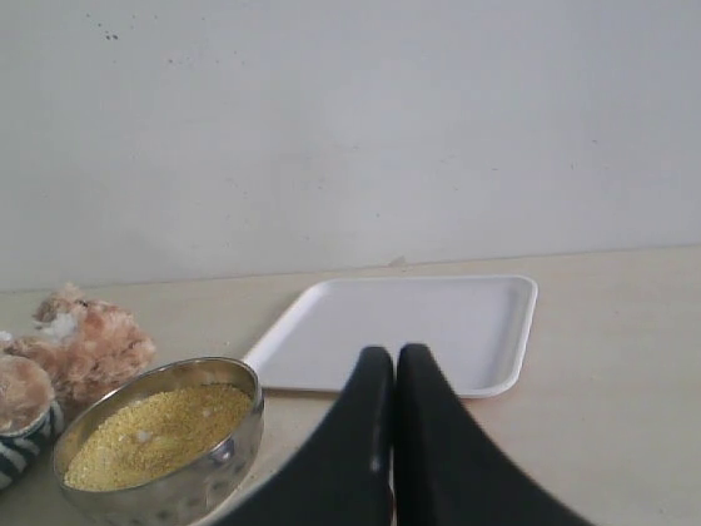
How far forward of the tool tip is the bowl at pixel (170, 501), along the tool axis? Round it.

19 cm

on the wrist cam picture how far up or down is the bowl at pixel (170, 501) from where the fingers aim
Round it.

22 cm down

What's the left-right separation from the fingertips to the bowl at pixel (170, 501)? Round it.

13 cm to the left

